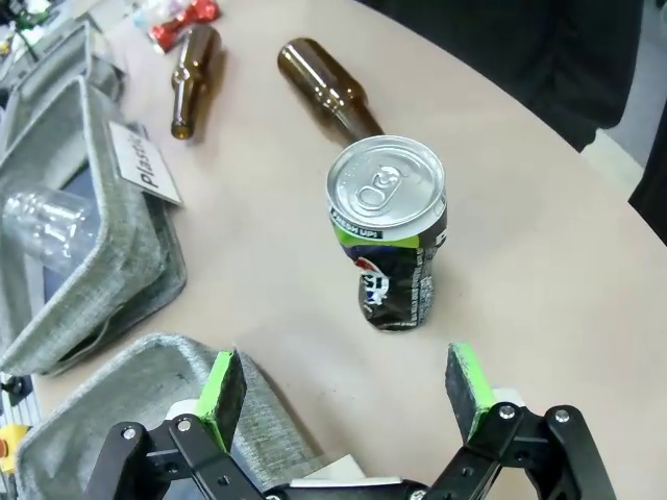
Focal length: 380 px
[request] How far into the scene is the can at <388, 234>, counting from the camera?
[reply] 6.2 in
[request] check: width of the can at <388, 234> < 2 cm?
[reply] No
